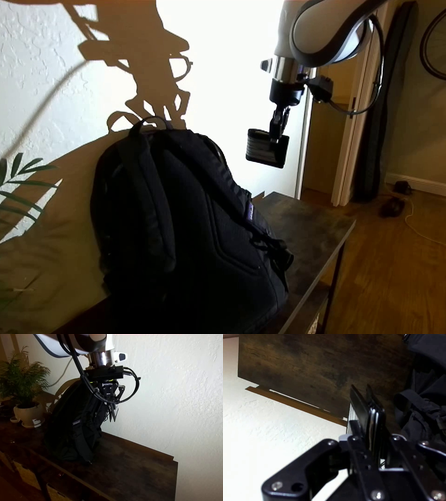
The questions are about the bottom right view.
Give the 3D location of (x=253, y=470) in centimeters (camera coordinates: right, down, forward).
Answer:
(-15.1, 9.9, 31.8)

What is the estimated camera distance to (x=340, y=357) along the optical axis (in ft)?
1.454

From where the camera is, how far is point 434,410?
267 millimetres

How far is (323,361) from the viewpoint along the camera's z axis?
0.455 m

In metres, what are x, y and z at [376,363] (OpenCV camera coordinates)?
(0.107, -0.138, 0.437)

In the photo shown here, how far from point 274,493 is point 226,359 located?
0.749m

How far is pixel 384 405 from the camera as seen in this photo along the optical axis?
0.487 meters

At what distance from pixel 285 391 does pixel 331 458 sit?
437 millimetres

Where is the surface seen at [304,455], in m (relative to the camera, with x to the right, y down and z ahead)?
(-0.019, 0.024, 0.106)

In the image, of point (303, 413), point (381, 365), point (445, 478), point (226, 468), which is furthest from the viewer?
point (303, 413)

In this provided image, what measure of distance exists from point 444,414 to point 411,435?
0.059 meters

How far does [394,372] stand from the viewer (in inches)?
17.28

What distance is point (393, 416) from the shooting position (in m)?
0.499

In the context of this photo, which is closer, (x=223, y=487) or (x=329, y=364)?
(x=223, y=487)

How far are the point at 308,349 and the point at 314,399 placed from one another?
143mm

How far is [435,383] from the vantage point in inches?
11.53

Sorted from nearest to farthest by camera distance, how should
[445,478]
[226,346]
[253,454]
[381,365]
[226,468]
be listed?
1. [445,478]
2. [226,468]
3. [253,454]
4. [381,365]
5. [226,346]

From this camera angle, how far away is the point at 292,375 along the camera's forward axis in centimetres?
48.7

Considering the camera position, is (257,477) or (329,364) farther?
(329,364)

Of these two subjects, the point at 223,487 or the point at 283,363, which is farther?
the point at 283,363

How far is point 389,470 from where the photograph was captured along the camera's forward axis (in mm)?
96

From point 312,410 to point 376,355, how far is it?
0.793ft

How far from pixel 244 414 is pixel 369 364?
0.344 m
